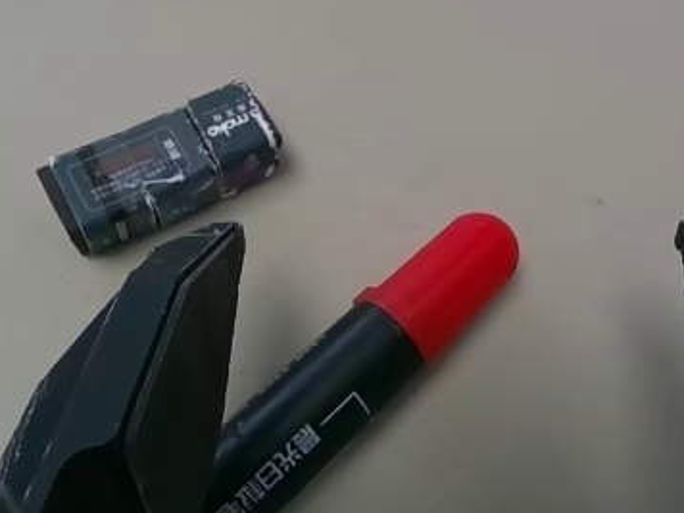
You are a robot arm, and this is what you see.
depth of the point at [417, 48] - 17.3 cm
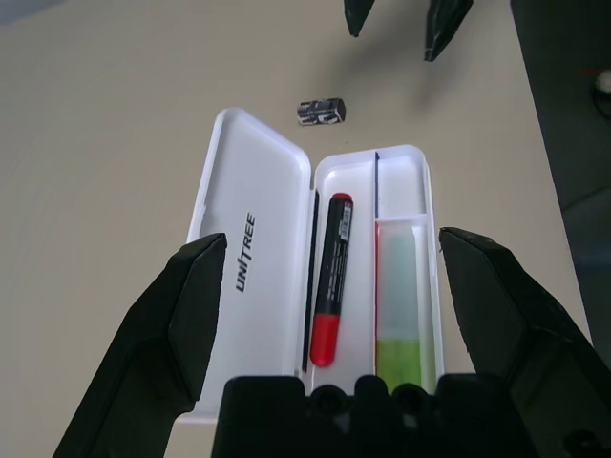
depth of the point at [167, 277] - 9.4 cm
